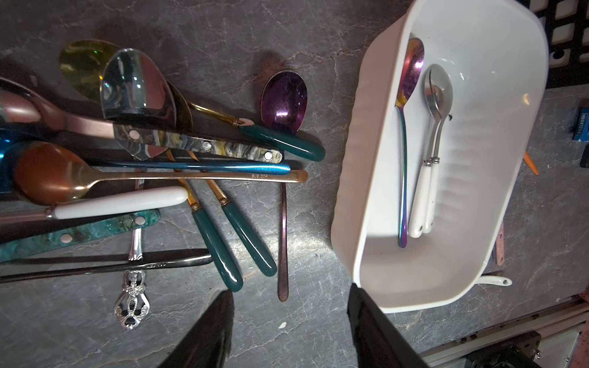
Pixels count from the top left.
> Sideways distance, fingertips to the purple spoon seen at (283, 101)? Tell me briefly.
Roughly 0.3 inches to the left.
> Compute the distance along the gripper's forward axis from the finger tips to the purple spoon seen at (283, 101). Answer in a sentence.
I'd say 4.2 inches.
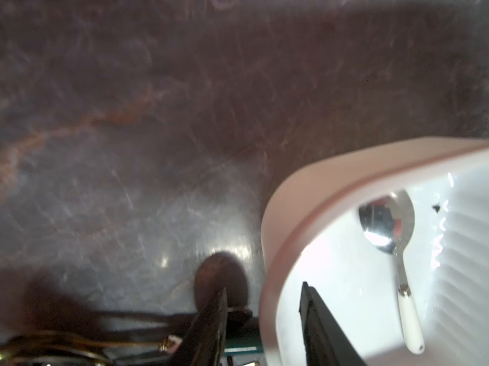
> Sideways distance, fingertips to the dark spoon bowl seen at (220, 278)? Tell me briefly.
Roughly 1.2 inches to the left.
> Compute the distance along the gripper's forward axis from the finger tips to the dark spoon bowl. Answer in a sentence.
I'd say 1.4 inches.
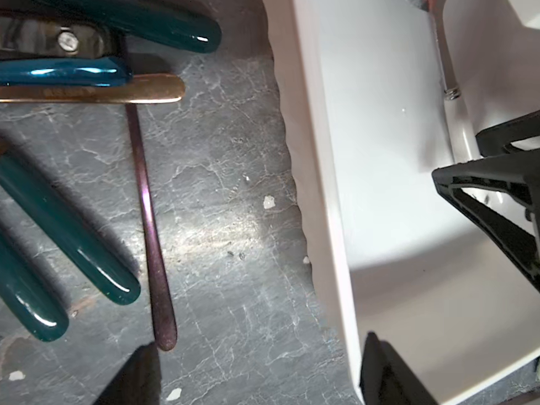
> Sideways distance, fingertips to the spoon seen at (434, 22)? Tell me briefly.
Roughly 3.5 inches to the right.
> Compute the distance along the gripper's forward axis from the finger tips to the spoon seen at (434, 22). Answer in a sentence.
I'd say 5.5 inches.
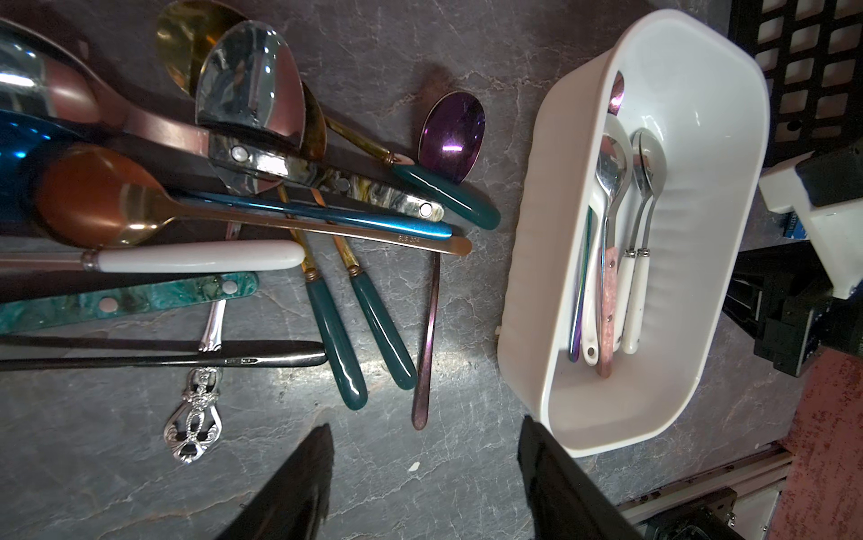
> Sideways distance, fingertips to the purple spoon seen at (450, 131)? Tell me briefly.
Roughly 0.5 inches to the right.
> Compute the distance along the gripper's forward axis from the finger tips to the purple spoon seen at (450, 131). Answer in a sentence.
I'd say 4.6 inches.
